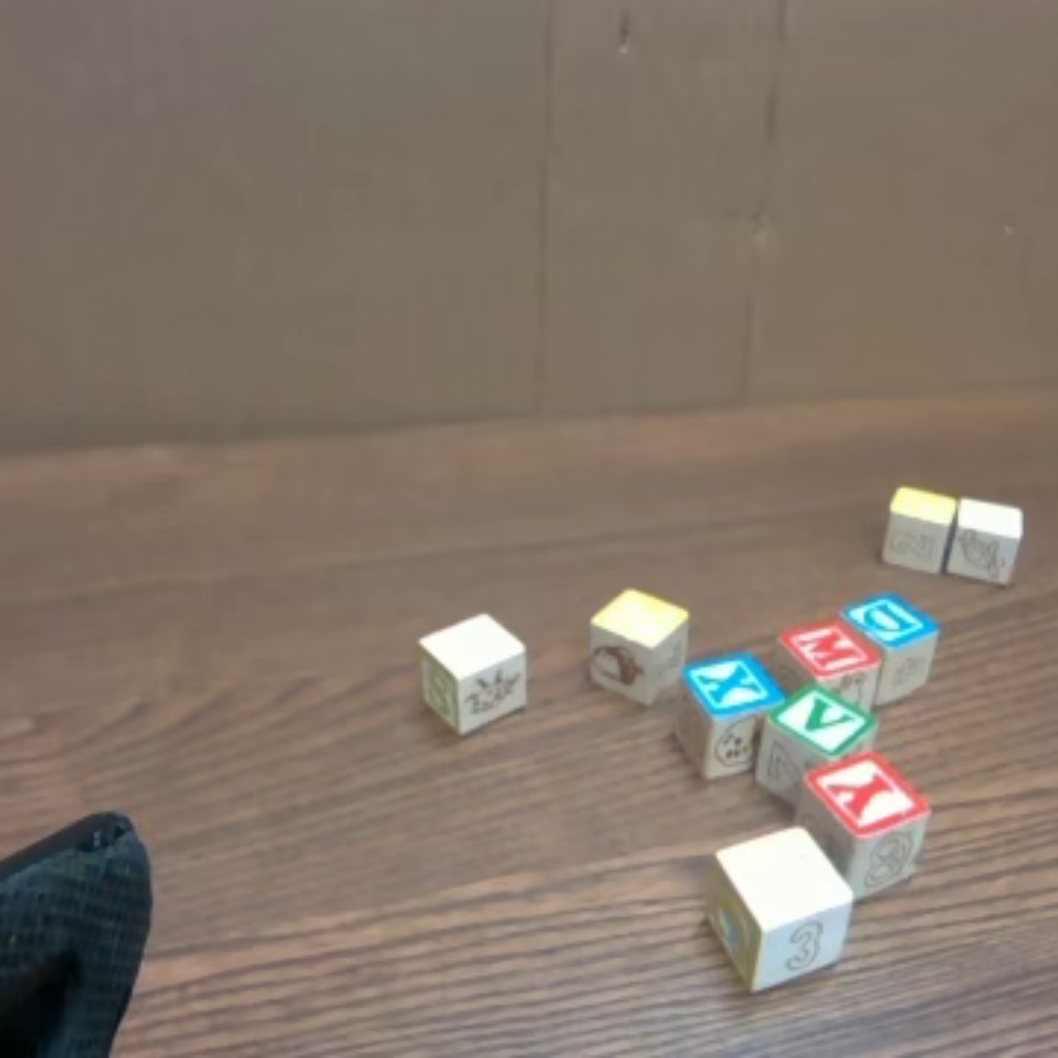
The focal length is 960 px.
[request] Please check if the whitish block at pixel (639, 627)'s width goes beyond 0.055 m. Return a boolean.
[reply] False
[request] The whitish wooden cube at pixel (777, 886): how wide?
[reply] About 4 cm
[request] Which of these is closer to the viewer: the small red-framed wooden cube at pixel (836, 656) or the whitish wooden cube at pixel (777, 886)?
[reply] The whitish wooden cube
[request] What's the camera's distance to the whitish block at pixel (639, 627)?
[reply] About 38 cm
